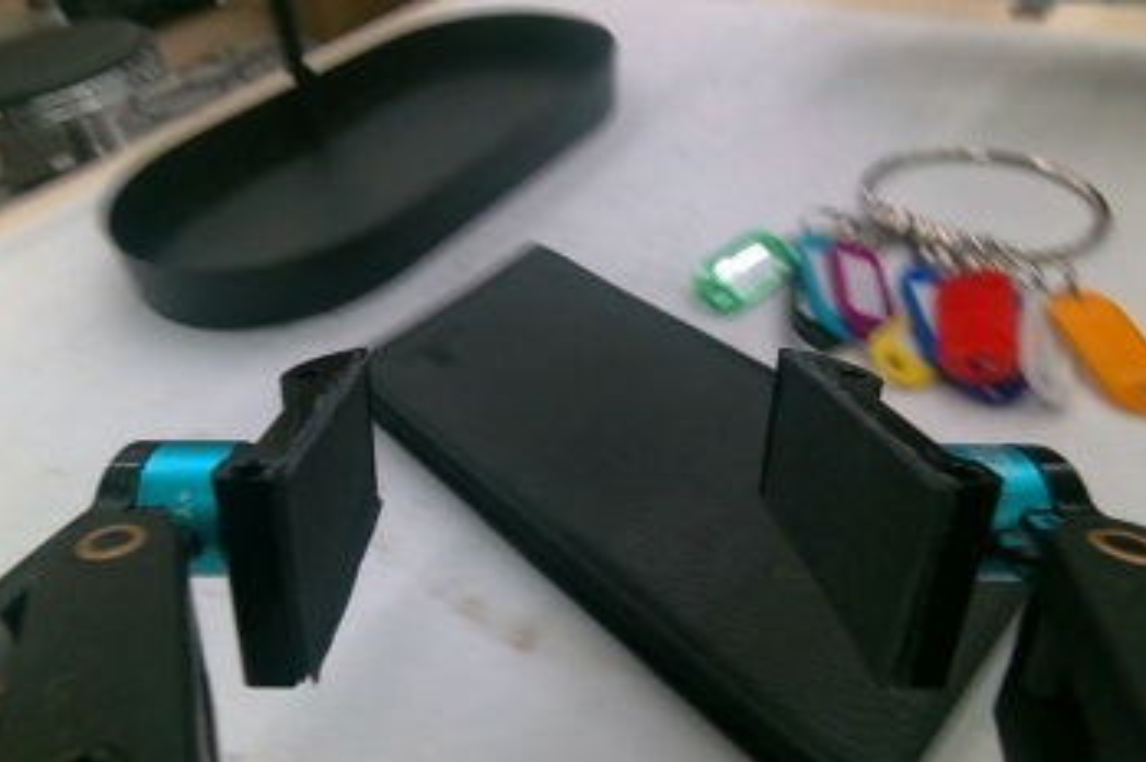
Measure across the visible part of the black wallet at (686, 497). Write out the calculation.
Real span ~ 18.3 cm
Opposite edges: (459, 297), (940, 720)
Apparent span = sqrt((940 - 459)**2 + (720 - 297)**2) = 641 px
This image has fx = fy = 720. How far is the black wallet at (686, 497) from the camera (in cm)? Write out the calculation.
Distance = focal length * real span / apparent span = 720 * 18.3 / 641 = 20.6 cm
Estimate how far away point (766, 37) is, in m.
0.444
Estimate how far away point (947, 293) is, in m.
0.232
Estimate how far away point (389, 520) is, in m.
0.213
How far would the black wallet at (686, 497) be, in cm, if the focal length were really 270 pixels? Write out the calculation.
Distance = focal length * real span / apparent span = 270 * 18.3 / 641 = 7.7 cm
